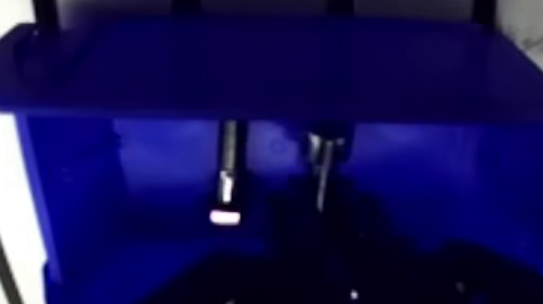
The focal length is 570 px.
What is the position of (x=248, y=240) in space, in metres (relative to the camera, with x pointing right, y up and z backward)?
(-0.008, -0.034, -0.213)

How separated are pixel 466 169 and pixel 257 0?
0.319ft

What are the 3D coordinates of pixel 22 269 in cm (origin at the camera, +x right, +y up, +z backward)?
(-11.3, -5.4, -23.9)

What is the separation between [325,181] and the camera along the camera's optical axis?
173 mm

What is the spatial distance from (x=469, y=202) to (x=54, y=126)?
0.488ft

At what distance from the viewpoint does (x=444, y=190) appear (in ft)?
0.673

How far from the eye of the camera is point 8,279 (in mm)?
248

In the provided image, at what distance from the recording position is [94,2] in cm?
18.0

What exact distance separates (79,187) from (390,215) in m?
0.114

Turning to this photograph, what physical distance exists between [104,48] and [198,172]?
6.8cm

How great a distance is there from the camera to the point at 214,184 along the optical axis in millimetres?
210

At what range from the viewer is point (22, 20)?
0.597ft

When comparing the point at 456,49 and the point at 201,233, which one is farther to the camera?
the point at 201,233

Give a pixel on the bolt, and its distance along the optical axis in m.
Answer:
(224, 177), 0.198 m

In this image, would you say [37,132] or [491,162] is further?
[491,162]

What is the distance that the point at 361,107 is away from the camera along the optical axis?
0.395 ft

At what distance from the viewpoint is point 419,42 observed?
162mm
